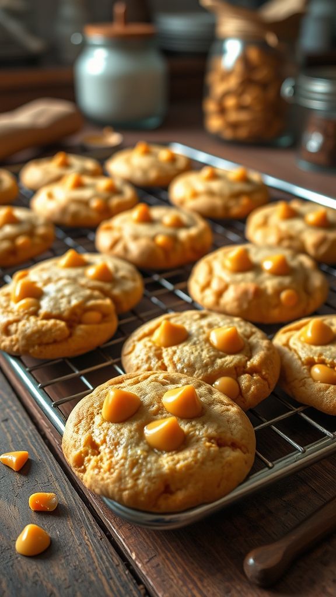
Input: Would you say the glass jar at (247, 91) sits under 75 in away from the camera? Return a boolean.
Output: true
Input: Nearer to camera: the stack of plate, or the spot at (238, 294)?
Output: the spot at (238, 294)
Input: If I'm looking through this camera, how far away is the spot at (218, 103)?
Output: 43.5 in
